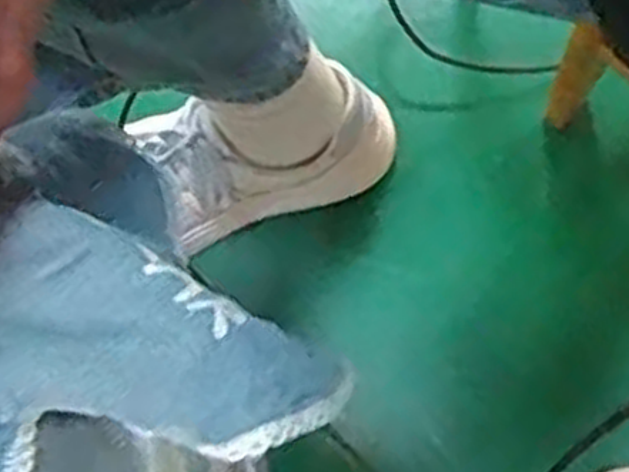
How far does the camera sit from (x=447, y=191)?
84.9 centimetres

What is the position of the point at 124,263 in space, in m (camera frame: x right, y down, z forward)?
(-0.051, 0.007, 0.295)

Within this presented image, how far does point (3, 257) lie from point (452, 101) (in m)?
0.610

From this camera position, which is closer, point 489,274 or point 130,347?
point 130,347

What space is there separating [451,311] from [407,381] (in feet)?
0.213

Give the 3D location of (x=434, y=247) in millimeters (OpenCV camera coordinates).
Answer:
(95, 9, 844)

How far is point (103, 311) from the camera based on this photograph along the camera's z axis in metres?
0.287

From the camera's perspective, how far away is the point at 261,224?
0.833 m

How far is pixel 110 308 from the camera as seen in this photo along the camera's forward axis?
28.8 cm

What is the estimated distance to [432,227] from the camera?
2.776ft

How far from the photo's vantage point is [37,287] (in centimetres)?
28.3

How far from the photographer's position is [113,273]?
0.293m

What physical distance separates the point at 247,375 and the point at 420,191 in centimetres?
57.3

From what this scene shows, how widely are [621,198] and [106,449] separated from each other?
1.979 ft

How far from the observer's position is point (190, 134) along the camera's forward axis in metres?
0.737

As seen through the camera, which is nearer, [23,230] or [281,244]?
[23,230]

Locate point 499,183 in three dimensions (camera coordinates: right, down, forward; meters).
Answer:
(0.148, -0.042, 0.848)

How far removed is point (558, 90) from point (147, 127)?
0.978 feet

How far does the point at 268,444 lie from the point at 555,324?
57.3cm

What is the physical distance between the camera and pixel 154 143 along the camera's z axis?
29.41 inches
